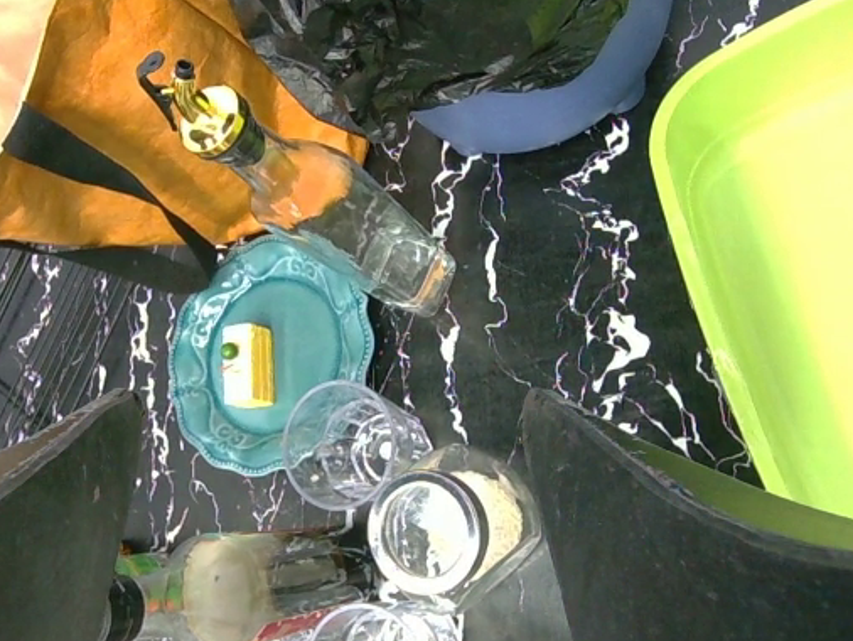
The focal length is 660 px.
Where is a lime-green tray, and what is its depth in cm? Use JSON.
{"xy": [764, 130], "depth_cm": 42.2}
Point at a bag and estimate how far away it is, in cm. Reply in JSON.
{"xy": [366, 49], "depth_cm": 30.3}
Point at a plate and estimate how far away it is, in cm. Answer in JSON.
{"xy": [270, 285], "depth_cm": 58.6}
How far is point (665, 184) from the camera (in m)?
0.38
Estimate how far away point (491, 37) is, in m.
0.33
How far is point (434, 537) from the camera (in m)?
0.37
